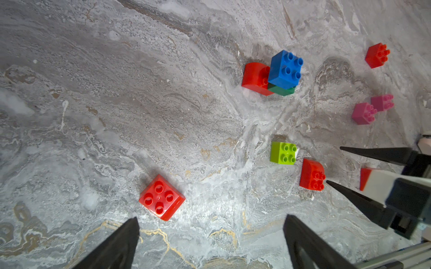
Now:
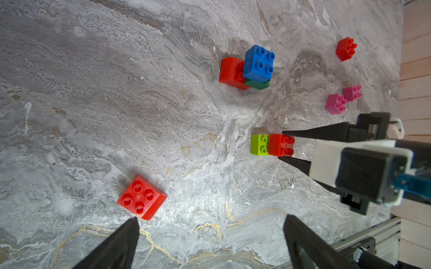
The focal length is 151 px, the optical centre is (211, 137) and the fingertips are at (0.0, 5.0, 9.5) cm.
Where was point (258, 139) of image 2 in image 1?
[279, 147]
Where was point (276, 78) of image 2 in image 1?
[300, 85]
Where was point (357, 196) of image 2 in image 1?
[406, 217]
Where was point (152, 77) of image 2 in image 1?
[177, 80]
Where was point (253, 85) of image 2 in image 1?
[276, 91]
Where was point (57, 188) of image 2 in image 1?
[85, 182]
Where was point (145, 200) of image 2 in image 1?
[165, 201]
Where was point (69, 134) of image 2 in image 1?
[99, 132]
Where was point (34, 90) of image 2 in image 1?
[71, 89]
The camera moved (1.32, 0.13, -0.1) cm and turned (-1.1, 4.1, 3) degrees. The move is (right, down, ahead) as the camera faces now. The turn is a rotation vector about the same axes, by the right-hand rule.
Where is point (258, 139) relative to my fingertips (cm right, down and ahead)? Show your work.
Match in image 1: (279, 147)
Lens distortion: small
With the camera's turn undone = (279, 147) rotated by (1.1, -4.1, -3) degrees = (267, 141)
Parallax in x = 267 - 258 = 9 px, too small to triangulate
Depth by eye ≈ 23.4 cm
Right of the camera = (x - centre x) · depth / focal length = (258 - 211) · 23.4 / 151 = 7.3 cm
Down from the camera = (y - centre y) · depth / focal length = (139 - 137) · 23.4 / 151 = 0.3 cm
Offset = (right, down, depth) - fingertips = (7.3, 0.3, 23.4) - (0.0, 5.0, 9.5) = (7.3, -4.7, 13.9) cm
If I closed now, would that point be between the fingertips? no
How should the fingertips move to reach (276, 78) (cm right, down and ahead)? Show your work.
Match in image 1: (300, 85)
Lens distortion: small
With the camera's turn undone = (300, 85) rotated by (1.1, -4.1, -3) degrees = (284, 80)
Parallax in x = 284 - 276 = 8 px, too small to triangulate
Depth by eye ≈ 27.1 cm
Right of the camera ≈ 11.6 cm
Down from the camera ≈ -9.8 cm
Offset = (right, down, depth) - fingertips = (11.6, -9.8, 27.1) - (0.0, 5.0, 9.5) = (11.6, -14.8, 17.6) cm
If I closed now, would that point be between the fingertips? no
